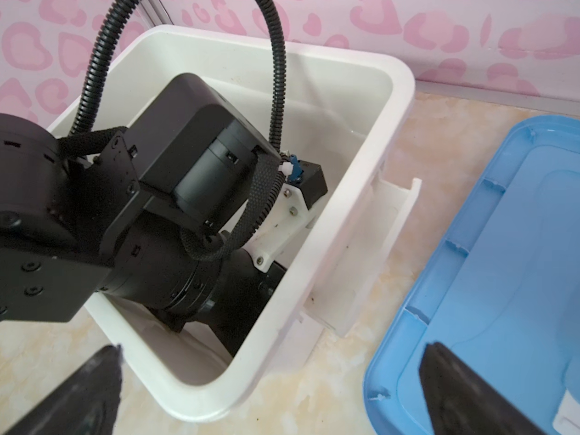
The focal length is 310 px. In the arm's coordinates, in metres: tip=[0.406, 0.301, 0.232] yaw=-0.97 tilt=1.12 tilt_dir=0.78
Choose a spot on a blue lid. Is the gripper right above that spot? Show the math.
Blue lid: at (561, 290)
Going straight down, the gripper lands at: (354, 400)
Error right in the image ~ 0.178 m
Error up in the image ~ 0.066 m
Image right, in the arm's axes = (cos(yaw), sin(yaw)) = (cos(-0.97), sin(-0.97)) = (0.565, -0.825)
Image up, in the arm's axes = (-sin(yaw), cos(yaw)) = (0.825, 0.565)
Move = error right * image right + error up * image up = 0.178 * (0.565, -0.825) + 0.066 * (0.825, 0.565) = (0.155, -0.110) m
New position = tip + move = (0.406, 0.301) + (0.155, -0.110) = (0.561, 0.191) m
Distance to move = sqrt(0.155**2 + (-0.110)**2) = 0.190 m
Lined up (within 0.02 m)? 0.190 >= 0.02, so no
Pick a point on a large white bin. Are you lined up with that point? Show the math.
Large white bin: at (350, 91)
Going straight down, the gripper lands at: (354, 400)
Error right in the image ~ 0.044 m
Error up in the image ~ 0.182 m
Image right, in the arm's axes = (cos(yaw), sin(yaw)) = (cos(-0.97), sin(-0.97)) = (0.565, -0.825)
Image up, in the arm's axes = (-sin(yaw), cos(yaw)) = (0.825, 0.565)
Move = error right * image right + error up * image up = 0.044 * (0.565, -0.825) + 0.182 * (0.825, 0.565) = (0.175, 0.067) m
New position = tip + move = (0.406, 0.301) + (0.175, 0.067) = (0.581, 0.368) m
Distance to move = sqrt(0.175**2 + 0.067**2) = 0.187 m
Lined up (within 0.02 m)? 0.187 >= 0.02, so no
